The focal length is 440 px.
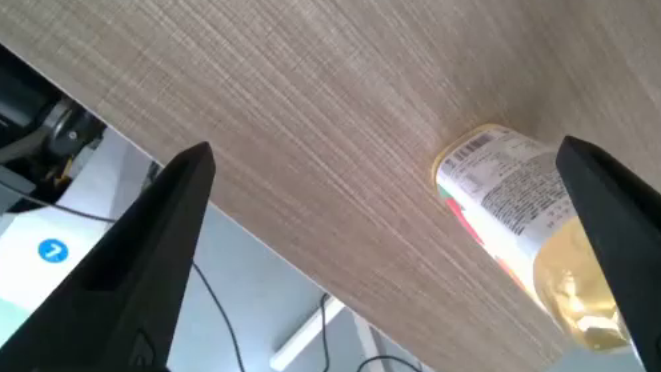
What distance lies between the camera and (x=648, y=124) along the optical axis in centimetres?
30.6

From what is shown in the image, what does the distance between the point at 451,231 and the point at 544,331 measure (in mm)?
141

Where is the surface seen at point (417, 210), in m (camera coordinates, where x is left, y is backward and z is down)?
(-0.061, -0.300, 0.017)

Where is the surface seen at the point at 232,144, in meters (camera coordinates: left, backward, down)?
(0.058, -0.263, -0.025)

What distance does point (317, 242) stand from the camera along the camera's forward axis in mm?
296

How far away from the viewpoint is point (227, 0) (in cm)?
23.5

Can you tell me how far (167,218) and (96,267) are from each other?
0.056ft

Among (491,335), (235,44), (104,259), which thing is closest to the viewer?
(104,259)

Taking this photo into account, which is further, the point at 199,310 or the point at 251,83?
the point at 199,310

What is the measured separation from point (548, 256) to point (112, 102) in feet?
0.772

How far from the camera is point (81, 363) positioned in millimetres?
65

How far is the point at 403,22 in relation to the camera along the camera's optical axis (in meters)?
0.253

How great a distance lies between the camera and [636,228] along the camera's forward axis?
0.290 feet

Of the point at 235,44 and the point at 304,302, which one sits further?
the point at 304,302

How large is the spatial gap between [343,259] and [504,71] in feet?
0.540

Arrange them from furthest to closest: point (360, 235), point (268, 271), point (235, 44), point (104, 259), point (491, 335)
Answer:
point (268, 271), point (491, 335), point (360, 235), point (235, 44), point (104, 259)

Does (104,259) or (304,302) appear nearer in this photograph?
(104,259)

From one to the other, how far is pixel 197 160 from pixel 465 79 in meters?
0.207

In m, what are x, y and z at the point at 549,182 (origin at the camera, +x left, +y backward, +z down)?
(-0.106, -0.205, -0.002)

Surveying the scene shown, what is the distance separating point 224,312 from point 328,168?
103.5 centimetres

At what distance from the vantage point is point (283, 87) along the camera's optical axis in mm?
256

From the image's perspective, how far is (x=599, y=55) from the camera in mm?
281

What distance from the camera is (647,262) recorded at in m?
0.086
